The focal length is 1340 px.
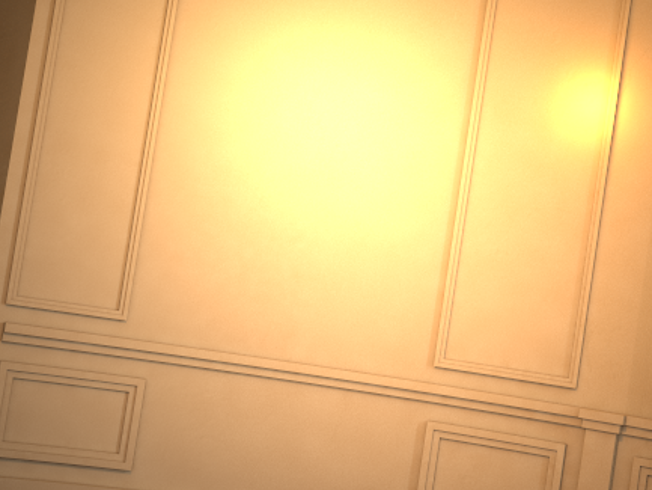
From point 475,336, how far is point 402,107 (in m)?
1.19

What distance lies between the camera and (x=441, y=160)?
6579 millimetres

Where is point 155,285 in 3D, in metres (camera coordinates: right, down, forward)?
(-0.82, 0.20, 6.55)

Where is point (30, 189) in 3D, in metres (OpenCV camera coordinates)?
(-1.38, -0.26, 6.37)

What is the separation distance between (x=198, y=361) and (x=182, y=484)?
605 millimetres

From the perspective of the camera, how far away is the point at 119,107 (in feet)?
21.4

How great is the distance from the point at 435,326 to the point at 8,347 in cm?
203

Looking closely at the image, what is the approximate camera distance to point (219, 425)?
6568 mm

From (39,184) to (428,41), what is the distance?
6.59 feet

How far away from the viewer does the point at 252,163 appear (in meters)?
6.63

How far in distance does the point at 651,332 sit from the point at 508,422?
816 millimetres

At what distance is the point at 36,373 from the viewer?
6388mm

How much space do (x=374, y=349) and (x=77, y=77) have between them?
6.34 feet

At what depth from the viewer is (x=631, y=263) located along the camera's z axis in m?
6.21

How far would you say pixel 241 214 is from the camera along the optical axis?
261 inches

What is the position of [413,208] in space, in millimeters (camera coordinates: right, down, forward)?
(433, -178, 6585)

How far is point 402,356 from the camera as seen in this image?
654cm

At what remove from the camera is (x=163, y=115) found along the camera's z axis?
259 inches
